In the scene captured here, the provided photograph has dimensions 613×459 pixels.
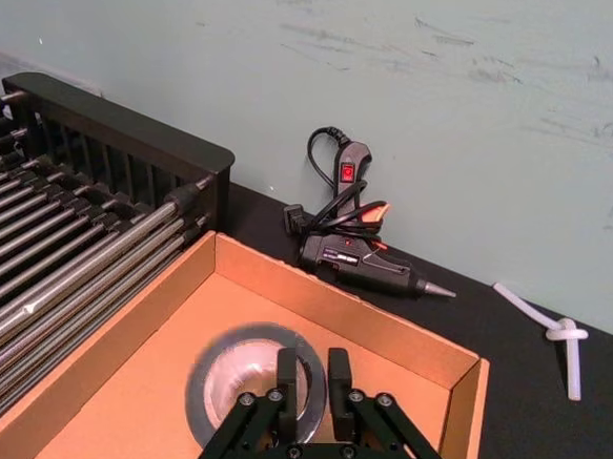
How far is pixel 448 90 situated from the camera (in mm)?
286

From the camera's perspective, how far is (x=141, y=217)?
1.104 ft

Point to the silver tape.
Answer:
[235,372]

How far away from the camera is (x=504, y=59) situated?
0.860 ft

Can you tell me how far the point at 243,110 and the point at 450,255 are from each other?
0.222 m

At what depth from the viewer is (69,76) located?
17.58 inches

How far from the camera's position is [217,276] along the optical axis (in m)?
0.319

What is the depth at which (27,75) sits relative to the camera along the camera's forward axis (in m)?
0.344

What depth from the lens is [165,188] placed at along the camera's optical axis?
31.9 centimetres

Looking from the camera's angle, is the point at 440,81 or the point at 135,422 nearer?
the point at 135,422

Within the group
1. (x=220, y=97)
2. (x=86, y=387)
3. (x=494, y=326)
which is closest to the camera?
(x=86, y=387)

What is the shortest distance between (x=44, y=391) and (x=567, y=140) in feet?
1.093

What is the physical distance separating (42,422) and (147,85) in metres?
0.316

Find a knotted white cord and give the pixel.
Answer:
[560,333]

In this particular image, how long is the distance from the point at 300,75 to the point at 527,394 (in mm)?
286

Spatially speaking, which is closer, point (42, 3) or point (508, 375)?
point (508, 375)

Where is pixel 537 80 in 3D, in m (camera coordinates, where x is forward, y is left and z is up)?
(0.260, -0.144, 0.093)

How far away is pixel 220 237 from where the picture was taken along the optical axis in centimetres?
29.9

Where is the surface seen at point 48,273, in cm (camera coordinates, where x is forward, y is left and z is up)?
(28.9, 18.4, -3.2)
